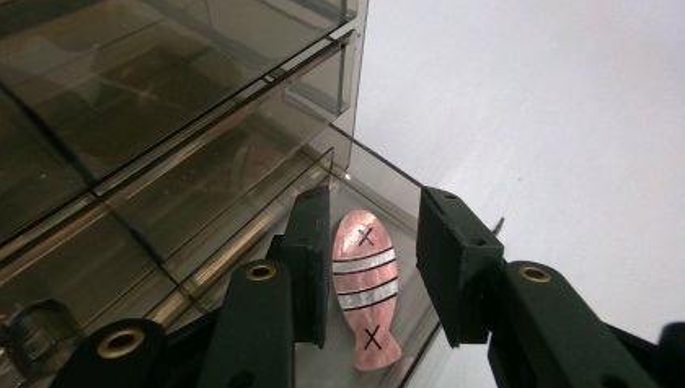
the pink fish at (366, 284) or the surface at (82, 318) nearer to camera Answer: The surface at (82, 318), I think.
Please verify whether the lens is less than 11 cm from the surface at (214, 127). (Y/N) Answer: Y
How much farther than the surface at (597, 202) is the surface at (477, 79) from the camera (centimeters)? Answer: It's 4.4 cm deeper.
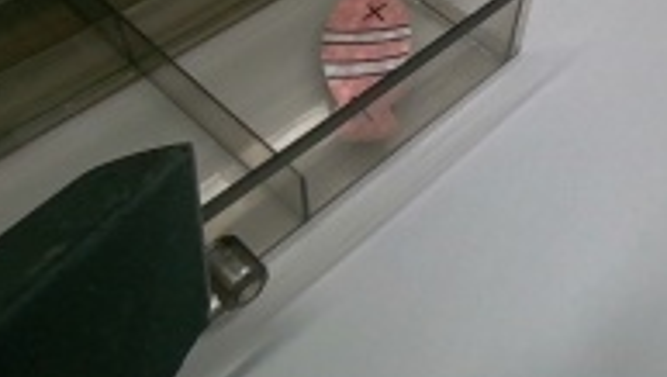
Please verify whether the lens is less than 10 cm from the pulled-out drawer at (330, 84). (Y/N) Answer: N
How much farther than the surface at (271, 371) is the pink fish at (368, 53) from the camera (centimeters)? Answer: It's 3.8 cm deeper.
